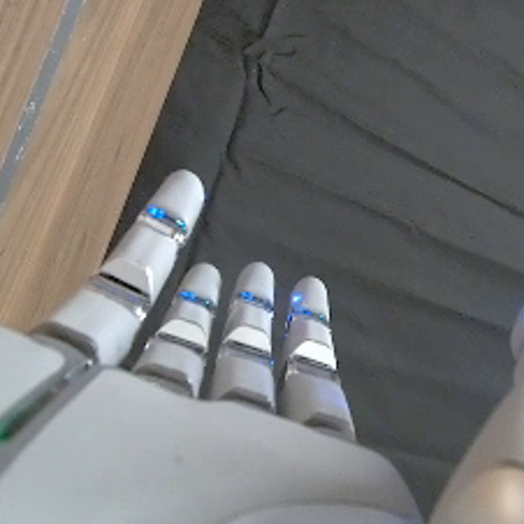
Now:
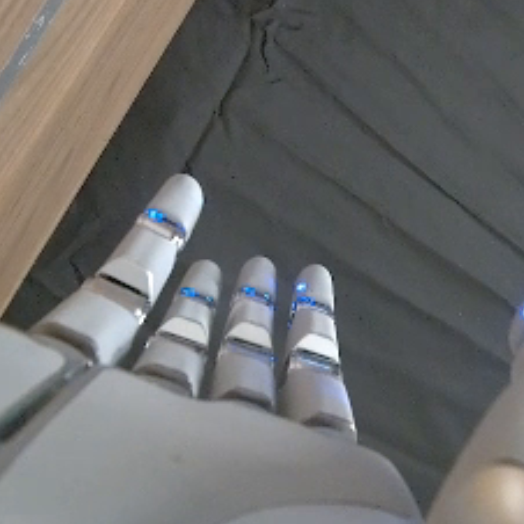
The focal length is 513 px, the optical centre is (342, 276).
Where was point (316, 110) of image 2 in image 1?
[324, 132]
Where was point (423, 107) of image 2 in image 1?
[433, 106]
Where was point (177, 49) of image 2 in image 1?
[173, 102]
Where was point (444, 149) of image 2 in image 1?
[462, 144]
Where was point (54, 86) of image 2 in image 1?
[57, 173]
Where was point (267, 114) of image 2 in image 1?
[276, 148]
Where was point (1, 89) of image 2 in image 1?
[1, 191]
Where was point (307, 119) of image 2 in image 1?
[317, 144]
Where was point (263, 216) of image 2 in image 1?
[289, 254]
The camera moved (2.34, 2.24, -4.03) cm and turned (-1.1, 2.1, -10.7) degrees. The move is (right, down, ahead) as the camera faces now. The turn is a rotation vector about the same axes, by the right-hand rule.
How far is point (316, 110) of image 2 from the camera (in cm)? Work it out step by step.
Match in image 1: (324, 132)
Lens distortion: small, but non-square pixels can throw off triangulation
Depth by eye ~ 72.6 cm
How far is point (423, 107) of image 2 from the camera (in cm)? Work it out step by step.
Match in image 1: (433, 106)
Lens distortion: small, but non-square pixels can throw off triangulation
Depth by eye ~ 79.2 cm
